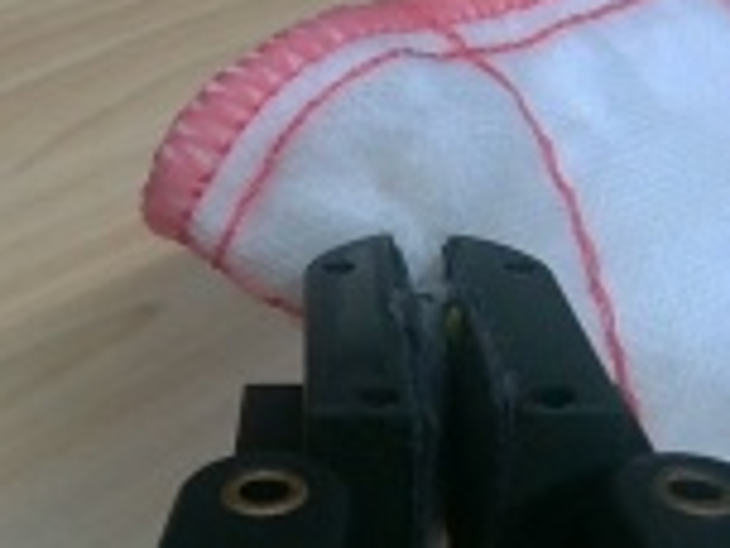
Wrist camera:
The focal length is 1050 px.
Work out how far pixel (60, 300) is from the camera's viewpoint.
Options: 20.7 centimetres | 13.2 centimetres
20.7 centimetres

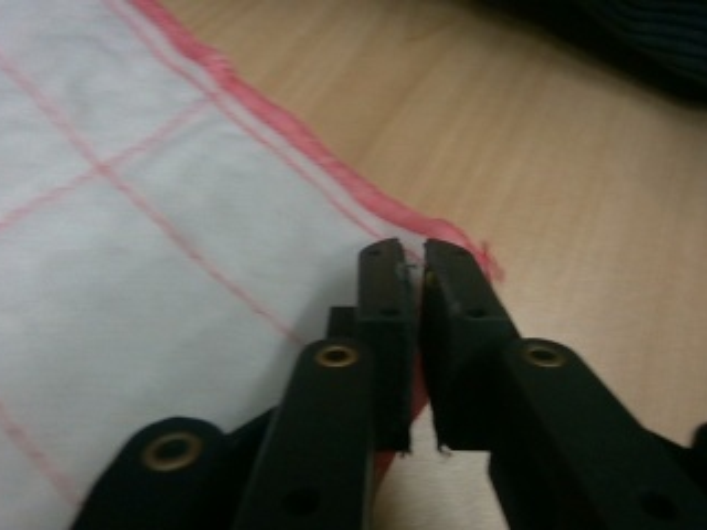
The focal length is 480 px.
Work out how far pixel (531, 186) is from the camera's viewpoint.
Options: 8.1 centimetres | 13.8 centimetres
13.8 centimetres

